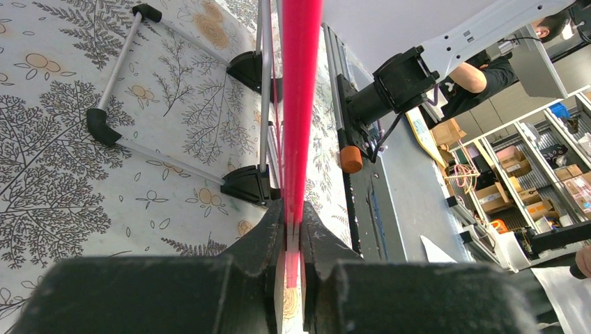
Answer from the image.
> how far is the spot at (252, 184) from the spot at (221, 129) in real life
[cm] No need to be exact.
Somewhere around 7 centimetres.
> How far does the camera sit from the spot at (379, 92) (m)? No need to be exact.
0.51 metres, roughly.
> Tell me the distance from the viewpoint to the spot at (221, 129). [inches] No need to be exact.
I'd say 11 inches.
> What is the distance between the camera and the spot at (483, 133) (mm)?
Approximately 3977 millimetres.
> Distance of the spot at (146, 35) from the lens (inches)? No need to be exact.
The camera is 10 inches from the spot at (146, 35).
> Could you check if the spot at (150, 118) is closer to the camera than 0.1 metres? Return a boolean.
false
